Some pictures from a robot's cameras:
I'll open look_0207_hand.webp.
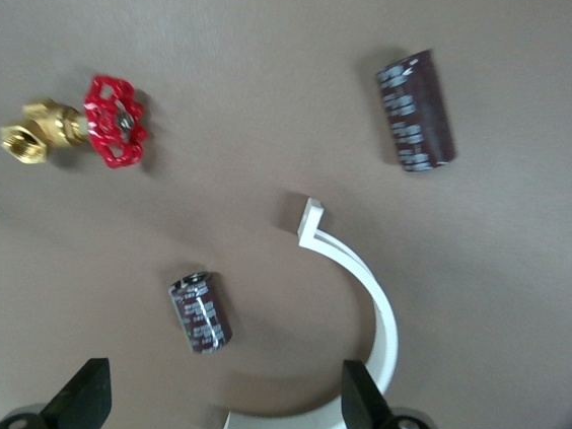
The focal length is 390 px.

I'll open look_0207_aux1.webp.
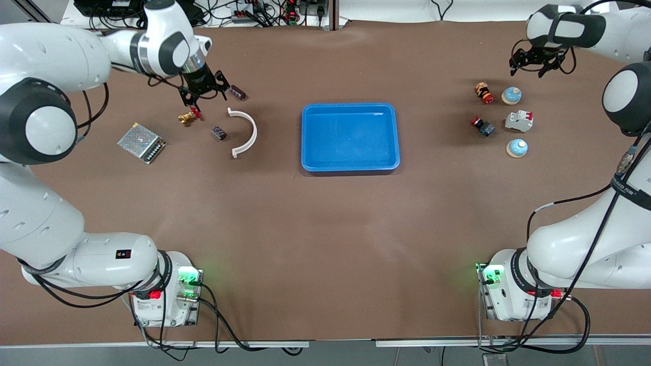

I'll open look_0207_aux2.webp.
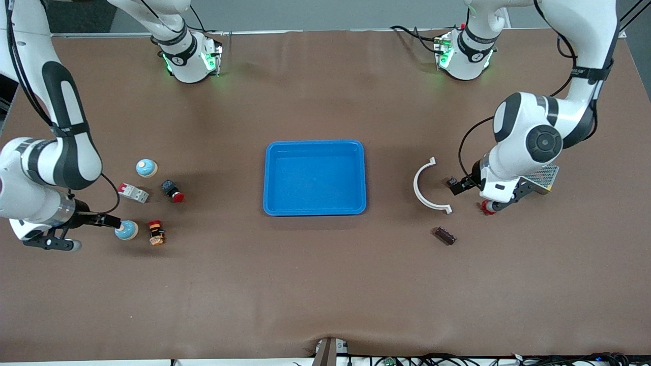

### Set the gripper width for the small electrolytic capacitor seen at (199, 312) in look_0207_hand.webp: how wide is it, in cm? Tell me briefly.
Best guess: 2.8 cm.

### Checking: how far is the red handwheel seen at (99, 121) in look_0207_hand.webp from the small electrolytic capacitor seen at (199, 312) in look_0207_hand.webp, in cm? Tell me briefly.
About 12.8 cm, straight-line.

